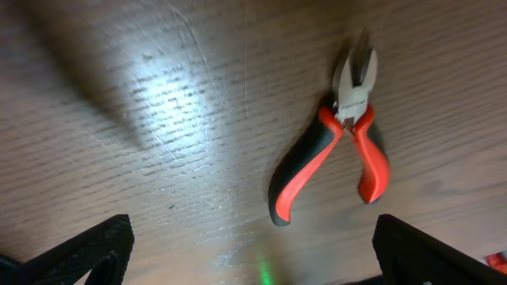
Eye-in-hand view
Query: What is the fingertip distance to the pliers at pixel x=345, y=115?
Result: roughly 63mm
